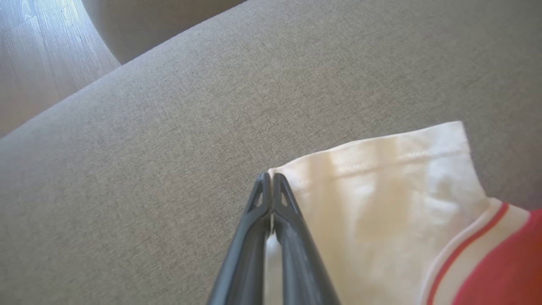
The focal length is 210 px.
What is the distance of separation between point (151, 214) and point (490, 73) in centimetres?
24.3

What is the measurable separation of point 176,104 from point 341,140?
11.7 centimetres

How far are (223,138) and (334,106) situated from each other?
0.253 feet

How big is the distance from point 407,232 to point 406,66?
0.365 feet

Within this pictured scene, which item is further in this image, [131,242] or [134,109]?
[134,109]

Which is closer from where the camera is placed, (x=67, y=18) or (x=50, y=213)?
(x=50, y=213)

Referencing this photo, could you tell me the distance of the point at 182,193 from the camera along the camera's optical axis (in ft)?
0.42

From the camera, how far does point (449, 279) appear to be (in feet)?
0.35

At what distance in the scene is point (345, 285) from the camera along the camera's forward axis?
0.369 ft

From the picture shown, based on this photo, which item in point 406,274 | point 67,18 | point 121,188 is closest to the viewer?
point 406,274

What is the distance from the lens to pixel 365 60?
0.15 m

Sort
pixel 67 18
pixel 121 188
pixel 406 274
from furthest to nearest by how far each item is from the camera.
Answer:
pixel 67 18, pixel 121 188, pixel 406 274

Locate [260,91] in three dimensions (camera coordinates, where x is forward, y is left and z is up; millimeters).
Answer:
(147, 7, 39)

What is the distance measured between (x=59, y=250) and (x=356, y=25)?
0.26 meters

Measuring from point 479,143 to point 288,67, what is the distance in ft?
0.43

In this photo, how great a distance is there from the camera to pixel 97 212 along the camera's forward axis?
0.429 ft

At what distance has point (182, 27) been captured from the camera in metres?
0.28

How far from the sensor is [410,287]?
109mm

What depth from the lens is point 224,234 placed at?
0.393 feet

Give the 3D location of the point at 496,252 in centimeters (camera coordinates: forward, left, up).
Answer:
(10.6, -12.5, -5.8)

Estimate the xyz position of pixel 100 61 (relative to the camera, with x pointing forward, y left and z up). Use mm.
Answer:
(602, 507, 254)

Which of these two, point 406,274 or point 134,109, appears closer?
point 406,274

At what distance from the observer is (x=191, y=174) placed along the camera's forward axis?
13.2cm
